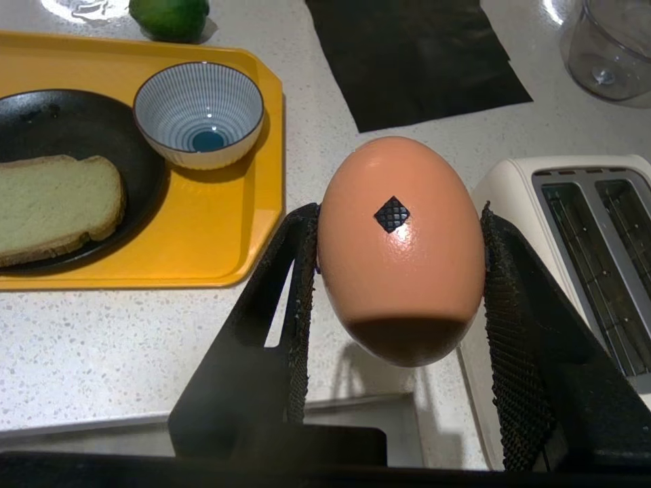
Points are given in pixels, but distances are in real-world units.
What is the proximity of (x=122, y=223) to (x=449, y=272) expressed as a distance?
36.4 centimetres

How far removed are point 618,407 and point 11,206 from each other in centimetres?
44.3

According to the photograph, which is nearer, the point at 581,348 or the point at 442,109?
the point at 581,348

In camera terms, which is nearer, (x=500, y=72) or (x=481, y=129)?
(x=481, y=129)

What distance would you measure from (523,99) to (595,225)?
322 millimetres

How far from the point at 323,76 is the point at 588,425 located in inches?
20.23

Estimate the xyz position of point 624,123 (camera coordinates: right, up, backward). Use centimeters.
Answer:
(39.1, 15.8, -54.3)

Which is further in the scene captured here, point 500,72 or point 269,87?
point 500,72

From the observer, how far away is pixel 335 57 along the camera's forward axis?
21.27 inches

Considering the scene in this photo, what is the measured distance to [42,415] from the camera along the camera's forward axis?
0.338 metres

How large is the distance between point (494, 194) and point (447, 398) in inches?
7.01

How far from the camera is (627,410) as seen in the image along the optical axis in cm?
6.8

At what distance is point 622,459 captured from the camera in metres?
0.062

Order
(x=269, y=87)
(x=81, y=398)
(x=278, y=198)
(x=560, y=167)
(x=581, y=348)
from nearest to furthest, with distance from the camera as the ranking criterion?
1. (x=581, y=348)
2. (x=560, y=167)
3. (x=81, y=398)
4. (x=278, y=198)
5. (x=269, y=87)

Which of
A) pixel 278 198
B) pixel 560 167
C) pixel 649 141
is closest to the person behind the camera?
pixel 560 167

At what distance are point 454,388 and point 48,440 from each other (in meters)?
0.324

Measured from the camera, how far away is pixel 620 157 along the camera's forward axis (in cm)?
30.6

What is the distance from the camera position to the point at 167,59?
505 millimetres

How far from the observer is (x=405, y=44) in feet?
1.858

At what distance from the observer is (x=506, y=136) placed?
1.663 ft

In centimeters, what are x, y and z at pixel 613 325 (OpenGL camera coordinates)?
(17.8, -5.0, -25.7)

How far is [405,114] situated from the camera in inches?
19.89

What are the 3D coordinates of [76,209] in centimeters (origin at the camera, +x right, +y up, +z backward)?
(-21.0, 2.9, -38.6)
